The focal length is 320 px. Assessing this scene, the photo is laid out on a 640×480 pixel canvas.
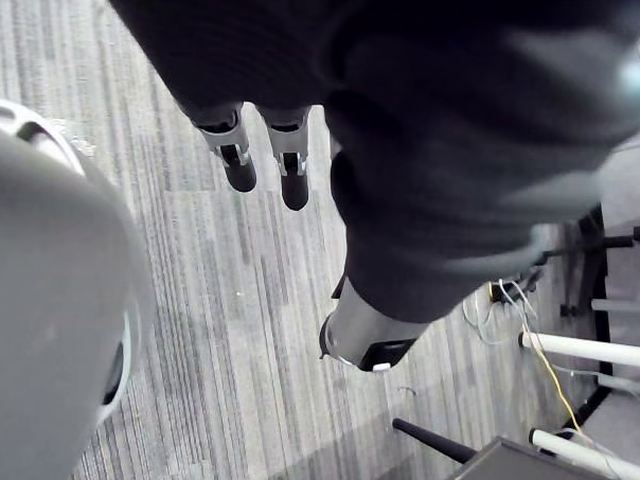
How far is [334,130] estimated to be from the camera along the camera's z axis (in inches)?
2.83

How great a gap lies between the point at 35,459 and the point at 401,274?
0.210 metres

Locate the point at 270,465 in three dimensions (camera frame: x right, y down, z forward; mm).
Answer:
(-104, 476, 674)

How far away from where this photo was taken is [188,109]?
0.342 ft

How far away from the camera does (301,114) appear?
129 mm

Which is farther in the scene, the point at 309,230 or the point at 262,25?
the point at 309,230

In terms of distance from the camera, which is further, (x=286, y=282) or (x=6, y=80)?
(x=286, y=282)

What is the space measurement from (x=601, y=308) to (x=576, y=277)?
21.5 cm

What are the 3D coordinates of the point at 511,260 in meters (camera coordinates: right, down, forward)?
(0.043, 0.005, 0.071)

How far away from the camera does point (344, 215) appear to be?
0.272 feet

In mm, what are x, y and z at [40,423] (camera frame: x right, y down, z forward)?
(-141, 92, 164)

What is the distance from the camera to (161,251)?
0.588 meters

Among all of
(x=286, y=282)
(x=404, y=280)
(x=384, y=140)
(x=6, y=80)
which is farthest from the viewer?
(x=286, y=282)

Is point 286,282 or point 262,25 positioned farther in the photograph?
point 286,282

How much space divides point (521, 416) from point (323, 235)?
3.488 feet

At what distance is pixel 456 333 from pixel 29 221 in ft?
3.483

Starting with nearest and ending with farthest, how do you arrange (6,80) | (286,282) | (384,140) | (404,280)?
(384,140) → (404,280) → (6,80) → (286,282)

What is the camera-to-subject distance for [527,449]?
597mm

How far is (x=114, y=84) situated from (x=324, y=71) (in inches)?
24.62

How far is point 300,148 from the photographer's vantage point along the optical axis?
0.540ft

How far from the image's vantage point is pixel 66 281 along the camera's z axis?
17.3cm

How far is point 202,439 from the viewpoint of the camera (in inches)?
23.91

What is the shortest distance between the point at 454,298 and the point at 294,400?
72.2 centimetres
